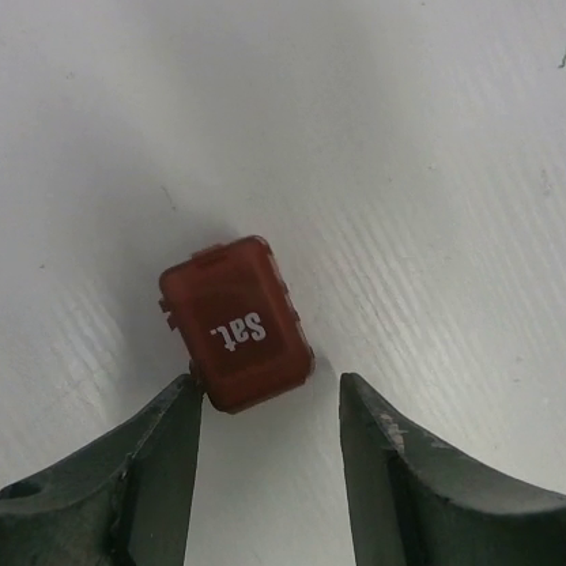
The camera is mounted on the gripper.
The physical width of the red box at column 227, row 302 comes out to 2.8 centimetres.
